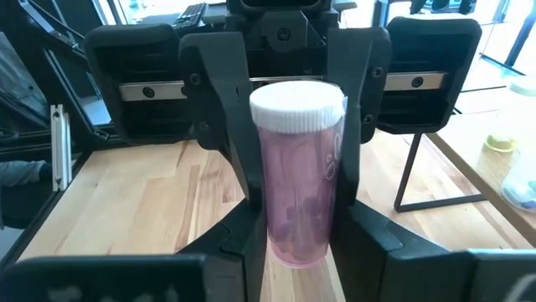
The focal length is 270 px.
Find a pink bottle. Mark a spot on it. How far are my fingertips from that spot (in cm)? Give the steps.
Where the fingertips would meet: at (299, 197), depth ≈ 10.9 cm
Pink bottle: at (296, 106), depth ≈ 7.2 cm
Forward = object depth − fingertip depth = 7.2 − 10.9 = -3.7 cm
Right of the fingertips ≈ -0.4 cm
Down from the fingertips ≈ -3.0 cm
Straight-line distance = √(forward² + right² + down²) = √((-3.7)² + (-0.4)² + (-3.0)²) = 4.8 cm
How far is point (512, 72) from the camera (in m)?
2.540
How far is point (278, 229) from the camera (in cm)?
9.2
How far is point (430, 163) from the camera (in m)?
0.451
